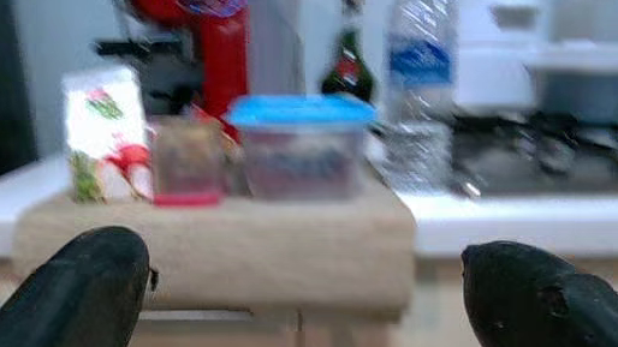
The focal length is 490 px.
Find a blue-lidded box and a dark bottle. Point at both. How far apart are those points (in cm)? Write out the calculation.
Blue-lidded box: at (303, 141), depth ~ 40.4 cm
Dark bottle: at (351, 77), depth ~ 76.8 cm
Offset across the image ~ 18.5 cm
Depth offset = 76.8 - 40.4 = 36.4 cm
Straight-line distance = sqrt(offset across the image**2 + depth offset**2) = sqrt(18.5**2 + 36.4**2) = 40.8 cm
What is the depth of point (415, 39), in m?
0.448
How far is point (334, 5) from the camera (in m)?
0.882
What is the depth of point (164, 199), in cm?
40.6
